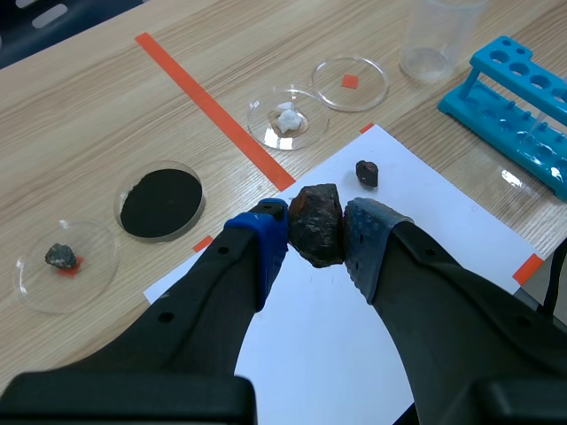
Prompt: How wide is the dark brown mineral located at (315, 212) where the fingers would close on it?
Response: roughly 21 millimetres

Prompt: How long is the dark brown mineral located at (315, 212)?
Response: roughly 33 millimetres

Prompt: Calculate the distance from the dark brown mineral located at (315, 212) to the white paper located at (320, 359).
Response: roughly 185 millimetres

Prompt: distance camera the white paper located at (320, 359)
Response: roughly 278 millimetres

